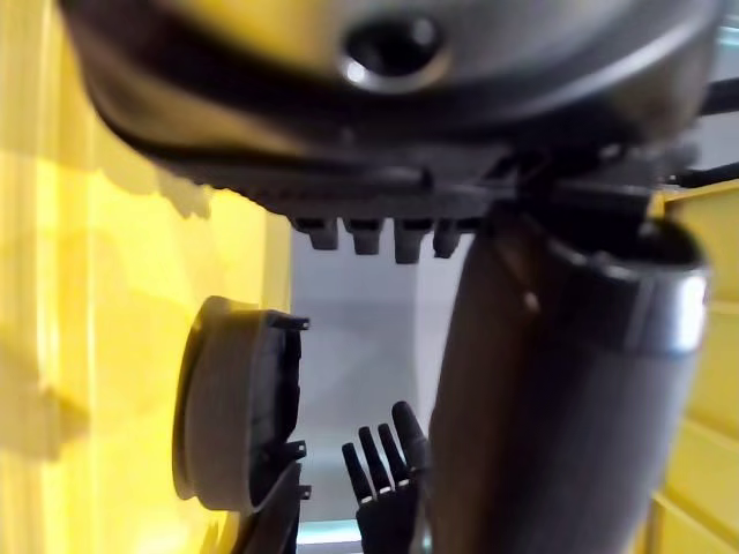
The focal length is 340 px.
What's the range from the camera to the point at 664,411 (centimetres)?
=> 4.5 cm
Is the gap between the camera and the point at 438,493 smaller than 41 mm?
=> no
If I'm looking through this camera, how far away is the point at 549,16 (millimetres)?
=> 36 mm
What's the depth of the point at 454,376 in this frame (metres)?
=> 0.064 m
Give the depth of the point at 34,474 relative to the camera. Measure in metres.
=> 0.112 m
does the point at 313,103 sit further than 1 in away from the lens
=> yes
